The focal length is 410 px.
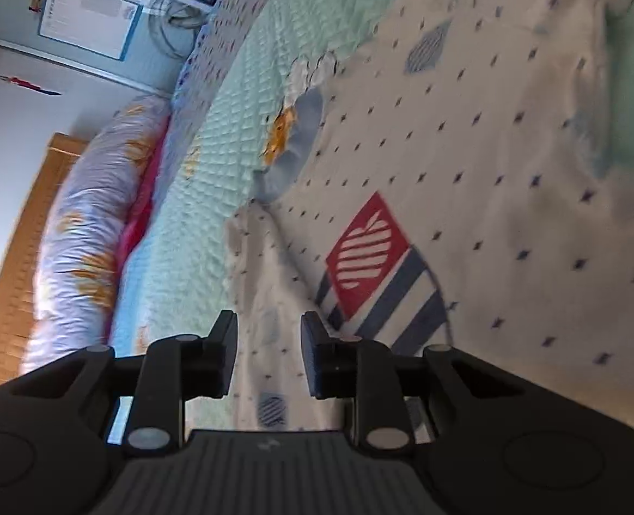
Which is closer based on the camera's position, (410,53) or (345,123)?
(410,53)

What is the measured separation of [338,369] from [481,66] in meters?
0.162

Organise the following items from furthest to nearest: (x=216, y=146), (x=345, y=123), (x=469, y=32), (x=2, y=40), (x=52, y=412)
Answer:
(x=2, y=40)
(x=216, y=146)
(x=345, y=123)
(x=469, y=32)
(x=52, y=412)

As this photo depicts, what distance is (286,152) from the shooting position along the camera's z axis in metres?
0.343

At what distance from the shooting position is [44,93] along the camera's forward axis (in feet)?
6.030

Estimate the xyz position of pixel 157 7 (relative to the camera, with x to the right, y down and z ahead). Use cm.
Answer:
(-89.6, -143.6, 189.4)

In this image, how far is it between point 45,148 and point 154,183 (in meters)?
0.942

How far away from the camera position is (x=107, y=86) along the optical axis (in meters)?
2.138

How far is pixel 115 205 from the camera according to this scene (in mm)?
1208

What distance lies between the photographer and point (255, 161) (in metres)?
0.450

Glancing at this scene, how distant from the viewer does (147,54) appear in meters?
2.135

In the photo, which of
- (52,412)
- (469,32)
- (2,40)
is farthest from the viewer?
(2,40)

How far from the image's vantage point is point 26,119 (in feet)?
5.601

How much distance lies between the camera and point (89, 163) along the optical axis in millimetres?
1259

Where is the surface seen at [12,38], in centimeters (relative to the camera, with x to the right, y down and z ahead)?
(-192.3, -138.4, 177.1)

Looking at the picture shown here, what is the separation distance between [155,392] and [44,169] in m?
1.951

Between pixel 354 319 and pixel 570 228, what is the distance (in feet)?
0.418

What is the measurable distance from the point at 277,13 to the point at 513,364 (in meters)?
0.603

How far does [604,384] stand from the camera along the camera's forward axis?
9.9cm

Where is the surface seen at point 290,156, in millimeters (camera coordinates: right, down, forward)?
(-22, -85, 334)

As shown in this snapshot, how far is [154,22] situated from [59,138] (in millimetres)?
928

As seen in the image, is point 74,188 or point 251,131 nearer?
point 251,131

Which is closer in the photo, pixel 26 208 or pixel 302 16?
pixel 302 16
